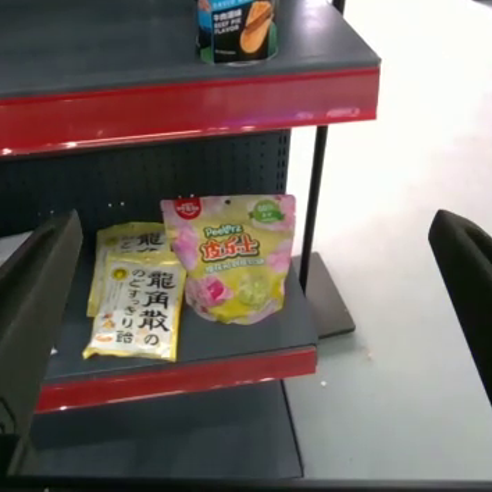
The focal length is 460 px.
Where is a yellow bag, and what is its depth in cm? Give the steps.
Location: (141, 306)
Edges: (102, 302), (179, 311)
Size in pixels = sqrt((179 - 102)**2 + (311 - 302)**2) = 78 px
True size ~ 11.9 cm
Distance from the camera = focal length * true size / size in pixels = 460 * 11.9 / 78 = 70.2 cm
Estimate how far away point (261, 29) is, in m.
0.338
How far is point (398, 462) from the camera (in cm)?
109.9
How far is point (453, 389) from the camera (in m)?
1.226
